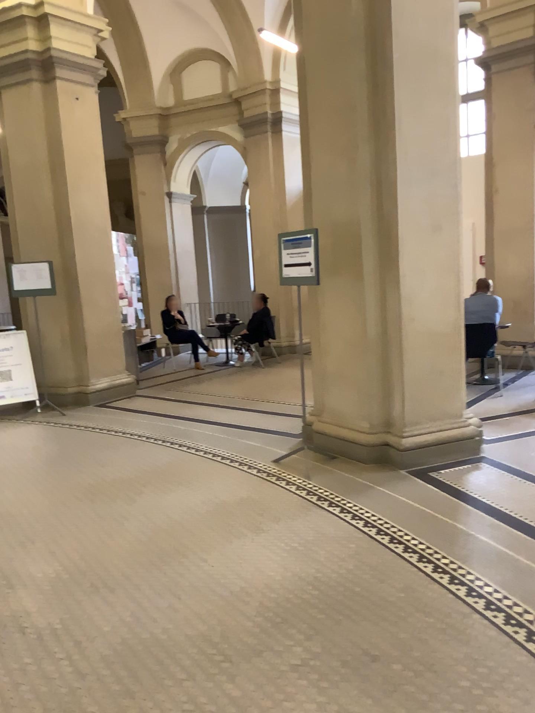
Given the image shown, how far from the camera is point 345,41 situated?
4.37 metres

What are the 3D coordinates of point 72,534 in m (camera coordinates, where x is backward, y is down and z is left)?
(-3.62, 1.10, 1.20)

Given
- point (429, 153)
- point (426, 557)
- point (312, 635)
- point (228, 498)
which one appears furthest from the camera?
point (429, 153)

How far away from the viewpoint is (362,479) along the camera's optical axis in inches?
168

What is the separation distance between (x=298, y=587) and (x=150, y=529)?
1.16 metres

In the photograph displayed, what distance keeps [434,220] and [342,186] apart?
28.7 inches

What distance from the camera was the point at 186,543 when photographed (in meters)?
3.40

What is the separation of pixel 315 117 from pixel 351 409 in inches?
90.9

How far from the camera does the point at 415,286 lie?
14.4ft

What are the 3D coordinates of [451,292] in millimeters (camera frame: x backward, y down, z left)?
(-4559, -478, -1409)

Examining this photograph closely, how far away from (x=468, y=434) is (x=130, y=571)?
2.77 meters

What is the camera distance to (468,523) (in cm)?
340

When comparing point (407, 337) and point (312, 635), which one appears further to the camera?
point (407, 337)

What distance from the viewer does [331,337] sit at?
4609 millimetres

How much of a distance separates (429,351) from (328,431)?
1027 millimetres

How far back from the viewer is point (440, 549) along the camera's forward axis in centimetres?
313

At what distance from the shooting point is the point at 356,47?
4316 mm

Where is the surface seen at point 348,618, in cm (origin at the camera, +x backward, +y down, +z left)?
(-258, 115, -35)

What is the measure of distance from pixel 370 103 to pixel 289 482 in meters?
2.81

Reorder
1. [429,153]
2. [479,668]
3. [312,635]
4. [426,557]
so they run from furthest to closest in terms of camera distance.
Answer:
[429,153] → [426,557] → [312,635] → [479,668]

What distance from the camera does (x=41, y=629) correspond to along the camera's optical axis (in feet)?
8.69

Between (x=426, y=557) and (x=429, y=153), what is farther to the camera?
(x=429, y=153)

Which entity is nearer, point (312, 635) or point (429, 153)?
point (312, 635)
